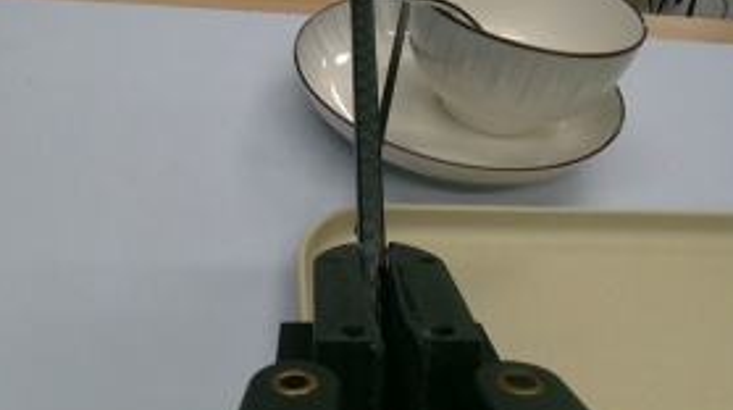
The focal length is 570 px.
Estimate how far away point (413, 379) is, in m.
0.079
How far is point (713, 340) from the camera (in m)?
0.237
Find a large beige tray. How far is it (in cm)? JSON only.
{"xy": [697, 314], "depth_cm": 24.6}
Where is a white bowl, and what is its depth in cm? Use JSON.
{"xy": [513, 74], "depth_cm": 25.5}
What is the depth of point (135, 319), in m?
0.217
